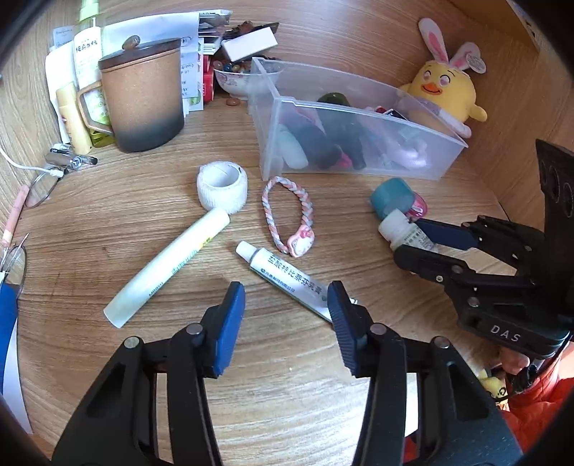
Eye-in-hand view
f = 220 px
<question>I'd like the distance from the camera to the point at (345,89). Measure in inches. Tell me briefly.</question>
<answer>Roughly 10.6 in from the viewpoint.</answer>
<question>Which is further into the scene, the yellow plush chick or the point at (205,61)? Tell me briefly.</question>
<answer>The yellow plush chick, I'd say.</answer>
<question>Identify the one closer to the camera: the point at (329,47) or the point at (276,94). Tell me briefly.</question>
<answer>The point at (276,94) is the nearer one.</answer>
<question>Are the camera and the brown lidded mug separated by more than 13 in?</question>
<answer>No.</answer>
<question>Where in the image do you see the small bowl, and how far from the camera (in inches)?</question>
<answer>(240,77), 9.3 in</answer>
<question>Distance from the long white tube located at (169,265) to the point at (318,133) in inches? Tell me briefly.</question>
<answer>Roughly 5.6 in in a straight line.</answer>
